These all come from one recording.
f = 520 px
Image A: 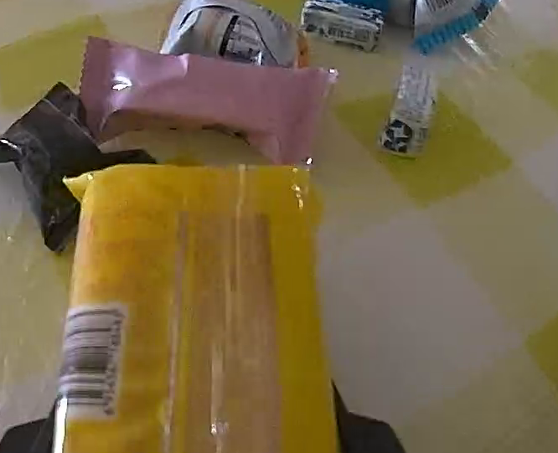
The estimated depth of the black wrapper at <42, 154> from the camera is 14.8 centimetres.
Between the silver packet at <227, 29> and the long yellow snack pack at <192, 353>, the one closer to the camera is the long yellow snack pack.
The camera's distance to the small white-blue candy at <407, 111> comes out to 17.2 centimetres.
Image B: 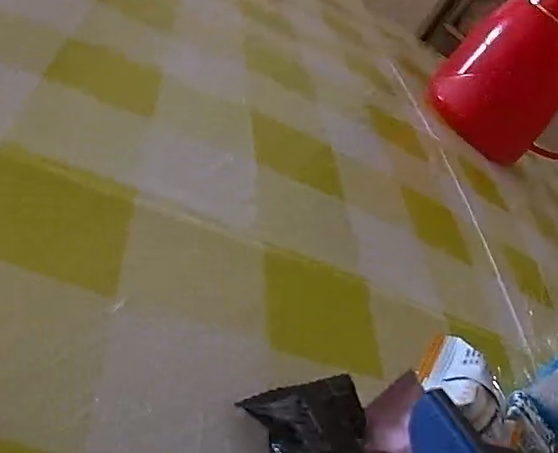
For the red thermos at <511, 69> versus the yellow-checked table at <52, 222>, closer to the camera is the yellow-checked table.
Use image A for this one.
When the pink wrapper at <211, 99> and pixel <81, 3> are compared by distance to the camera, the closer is the pink wrapper at <211, 99>.
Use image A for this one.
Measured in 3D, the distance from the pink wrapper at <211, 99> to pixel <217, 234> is 6.7 centimetres.
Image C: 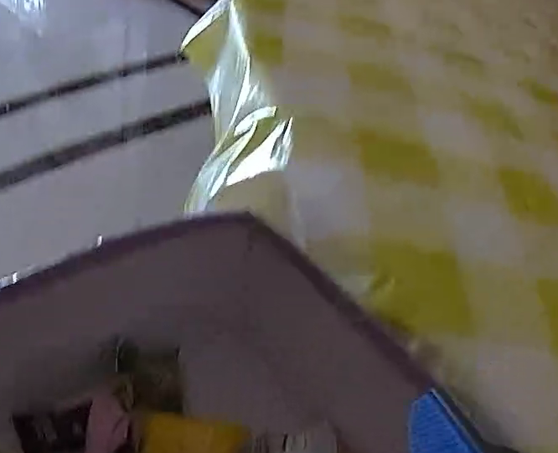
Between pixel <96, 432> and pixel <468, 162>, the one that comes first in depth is pixel <96, 432>.
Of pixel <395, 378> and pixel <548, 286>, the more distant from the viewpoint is pixel <548, 286>.
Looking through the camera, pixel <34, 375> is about 26.4 centimetres away.
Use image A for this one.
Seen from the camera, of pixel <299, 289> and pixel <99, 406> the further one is pixel <299, 289>.
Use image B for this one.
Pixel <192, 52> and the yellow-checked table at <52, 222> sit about 18.8 centimetres from each other.
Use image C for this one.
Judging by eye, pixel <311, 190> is 30.8 centimetres from the camera.
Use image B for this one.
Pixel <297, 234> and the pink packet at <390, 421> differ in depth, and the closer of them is the pink packet at <390, 421>.
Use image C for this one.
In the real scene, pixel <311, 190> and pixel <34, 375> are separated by 19.6 centimetres, point to point.
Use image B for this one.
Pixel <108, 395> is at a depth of 13.5 centimetres.
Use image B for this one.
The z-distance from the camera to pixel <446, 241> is 32.7 centimetres.
